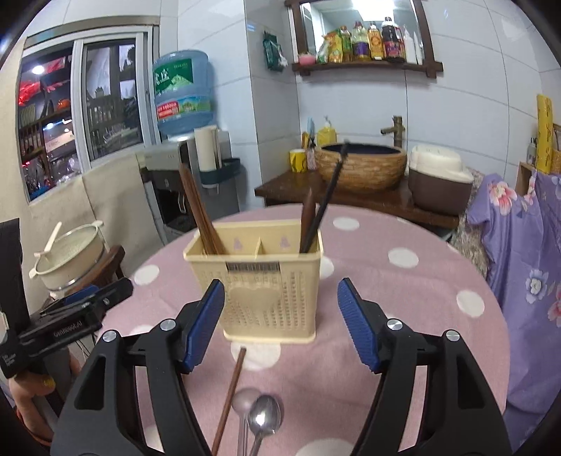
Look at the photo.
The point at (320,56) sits 79 centimetres from the camera.
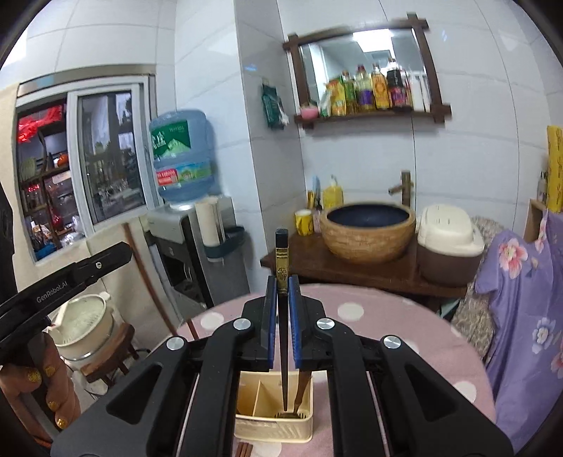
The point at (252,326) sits 8 centimetres from the camera.
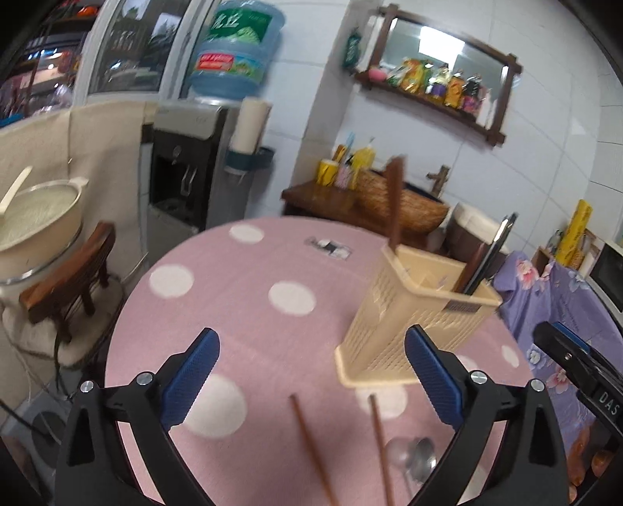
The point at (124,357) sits 18 centimetres from the camera.
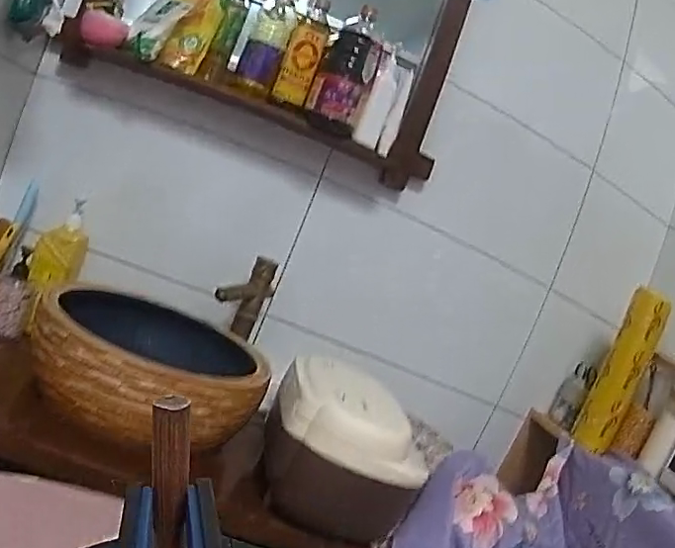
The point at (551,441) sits 131 centimetres from the camera.
